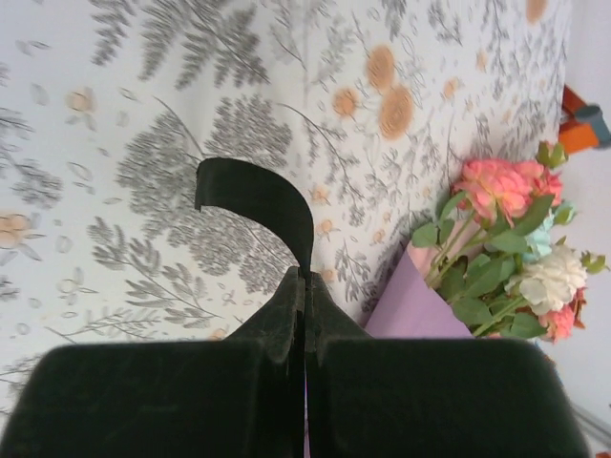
**If you stretched a string from pixel (348, 239) straight to pixel (94, 362), how long would it be?**
Measured in 3D, the distance from pixel (348, 239) to pixel (94, 362) is 11.4 inches.

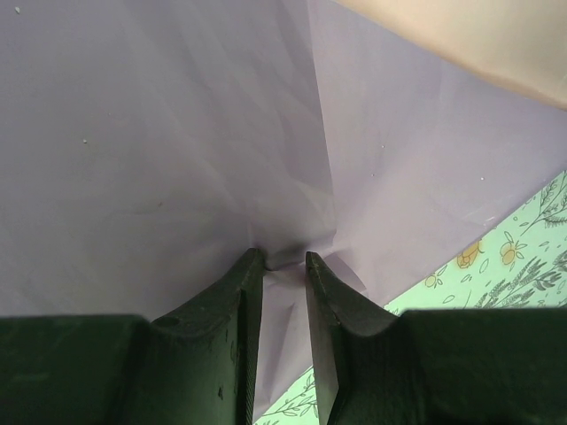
**If you stretched a string from pixel (52, 120) straight to pixel (237, 272), how long would it be?**
Measured in 3D, the distance from pixel (52, 120) to pixel (237, 272) is 3.1 inches.

